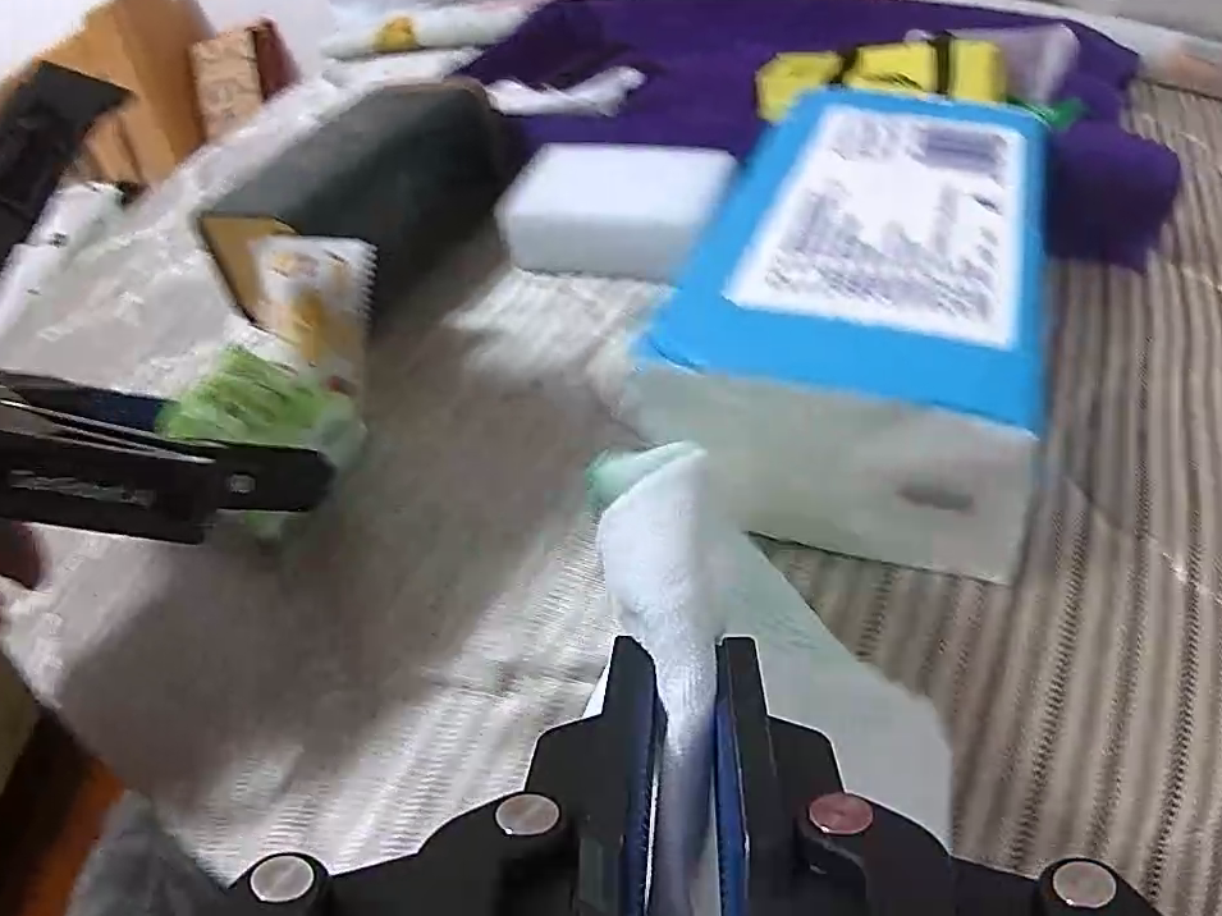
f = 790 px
Given the location of the purple cloth seen at [699, 47], what camera-frame translation (left/right, up/down, forward/back) would bring the tissue pack seen at [847, 343] to it? Give it in mm.
Answer: left 24; up 233; forward 285
Does the tissue pack measure narrower than 100 millimeters? True or false?
Answer: True
